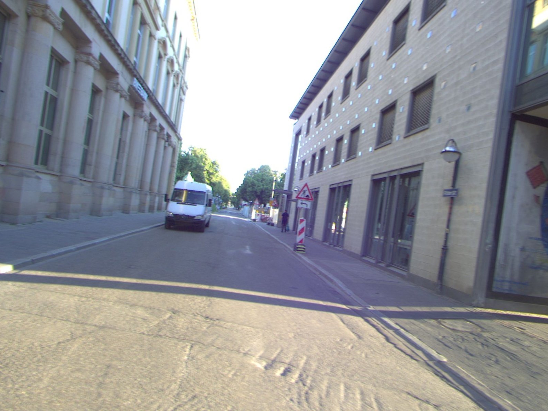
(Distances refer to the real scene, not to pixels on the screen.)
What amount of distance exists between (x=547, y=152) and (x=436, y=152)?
2602 millimetres

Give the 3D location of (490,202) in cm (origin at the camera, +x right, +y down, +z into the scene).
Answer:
(473, -7, 714)

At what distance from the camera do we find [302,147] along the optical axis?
29.9 m

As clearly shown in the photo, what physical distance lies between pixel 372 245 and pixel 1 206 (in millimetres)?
12172

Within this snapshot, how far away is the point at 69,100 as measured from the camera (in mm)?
12807

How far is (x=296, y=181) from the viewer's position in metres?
30.6

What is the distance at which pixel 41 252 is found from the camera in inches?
287

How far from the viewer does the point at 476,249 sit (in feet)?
23.9

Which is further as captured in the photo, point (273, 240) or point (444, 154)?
point (273, 240)

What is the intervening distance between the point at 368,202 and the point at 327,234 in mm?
6005

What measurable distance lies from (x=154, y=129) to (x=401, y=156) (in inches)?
708

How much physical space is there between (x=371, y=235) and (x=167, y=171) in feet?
69.9

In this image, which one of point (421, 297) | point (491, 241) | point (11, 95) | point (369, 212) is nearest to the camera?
point (491, 241)

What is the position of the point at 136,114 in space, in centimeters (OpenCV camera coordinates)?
(-799, -509, 2028)

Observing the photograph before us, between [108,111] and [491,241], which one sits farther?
[108,111]

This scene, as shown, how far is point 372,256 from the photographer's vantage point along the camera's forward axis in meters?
13.1

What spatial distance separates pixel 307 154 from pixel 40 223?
19795 millimetres

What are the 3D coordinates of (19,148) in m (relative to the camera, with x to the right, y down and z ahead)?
(-7.12, -1.52, 9.86)

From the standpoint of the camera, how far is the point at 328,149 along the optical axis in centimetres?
2117

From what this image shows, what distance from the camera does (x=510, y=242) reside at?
7.18 metres

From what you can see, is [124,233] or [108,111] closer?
[124,233]

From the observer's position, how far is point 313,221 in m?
23.3

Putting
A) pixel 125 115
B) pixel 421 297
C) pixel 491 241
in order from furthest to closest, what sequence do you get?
1. pixel 125 115
2. pixel 421 297
3. pixel 491 241
